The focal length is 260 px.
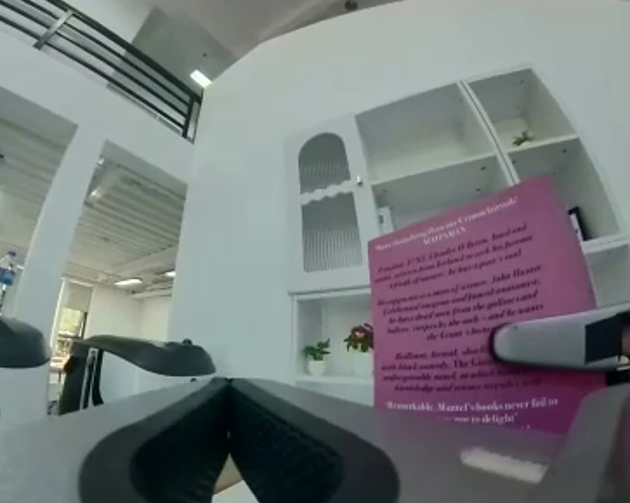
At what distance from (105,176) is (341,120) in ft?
6.636

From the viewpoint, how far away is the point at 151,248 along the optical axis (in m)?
3.411

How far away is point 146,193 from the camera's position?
2.217 m

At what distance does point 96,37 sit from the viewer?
1.405m

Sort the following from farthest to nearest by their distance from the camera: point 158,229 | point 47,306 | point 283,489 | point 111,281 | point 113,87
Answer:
point 111,281 → point 158,229 → point 113,87 → point 47,306 → point 283,489

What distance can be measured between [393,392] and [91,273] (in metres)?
6.107

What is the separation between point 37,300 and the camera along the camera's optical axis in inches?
32.48

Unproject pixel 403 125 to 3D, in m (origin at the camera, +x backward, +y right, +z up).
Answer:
(-1.003, 0.360, 0.474)

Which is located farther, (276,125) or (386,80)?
(276,125)

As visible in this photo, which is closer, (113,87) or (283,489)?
(283,489)

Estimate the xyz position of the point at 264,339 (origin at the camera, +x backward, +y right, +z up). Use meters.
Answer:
(-1.143, -0.211, -0.398)

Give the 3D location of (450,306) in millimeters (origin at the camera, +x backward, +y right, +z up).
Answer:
(-193, 99, -38)

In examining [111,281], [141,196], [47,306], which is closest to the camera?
[47,306]

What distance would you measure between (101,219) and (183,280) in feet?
6.850

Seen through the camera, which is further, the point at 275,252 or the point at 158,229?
the point at 158,229

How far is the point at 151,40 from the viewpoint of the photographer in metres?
2.478

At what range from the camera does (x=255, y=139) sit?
5.376 feet

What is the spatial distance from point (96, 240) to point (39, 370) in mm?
3637

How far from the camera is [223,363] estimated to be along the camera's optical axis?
1.197m

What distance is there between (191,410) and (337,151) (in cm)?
95.1

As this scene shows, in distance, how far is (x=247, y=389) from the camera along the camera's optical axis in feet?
0.304

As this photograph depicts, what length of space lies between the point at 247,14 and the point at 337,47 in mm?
2642

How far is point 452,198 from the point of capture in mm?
942
